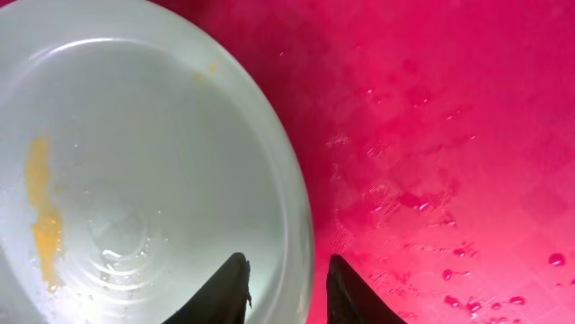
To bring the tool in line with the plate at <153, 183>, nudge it left.
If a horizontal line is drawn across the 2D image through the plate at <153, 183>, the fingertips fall below it.
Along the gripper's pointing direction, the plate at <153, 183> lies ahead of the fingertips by 3.9 centimetres.
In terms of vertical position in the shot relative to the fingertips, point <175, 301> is further down.
